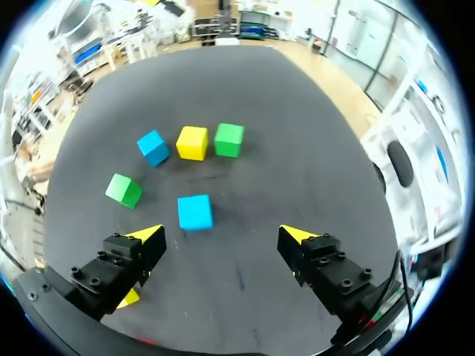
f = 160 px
The yellow cube at <191, 144> remains still. In the picture, must the blue cube at <195, 216> travel down or up to get to it?
up
Do you think the green cube at <228, 139> is narrow enough for the gripper fingers if they open to 2cm? Answer yes or no.
No.
Assuming the green cube at <228, 139> stays put, should the blue cube at <195, 216> be carried down or up in the picture to reach it?
up
